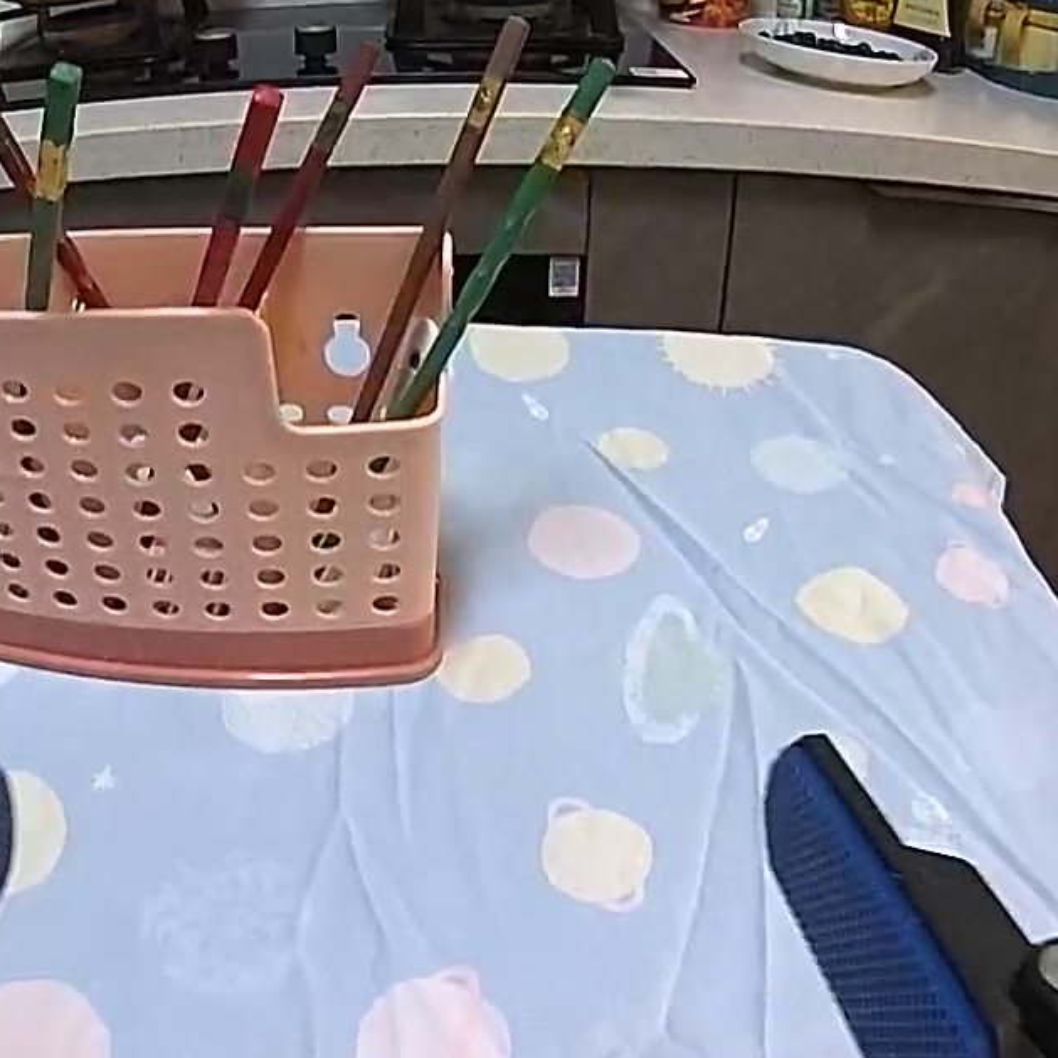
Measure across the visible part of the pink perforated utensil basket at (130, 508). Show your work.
Physical size ≈ 15.9 cm
Opposite edges: (152, 231), (157, 682)
Size in the image = √((157 - 152)² + (682 - 231)²) = 451 px
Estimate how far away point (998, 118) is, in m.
0.807
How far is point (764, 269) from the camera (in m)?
0.822
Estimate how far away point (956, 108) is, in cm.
82.4
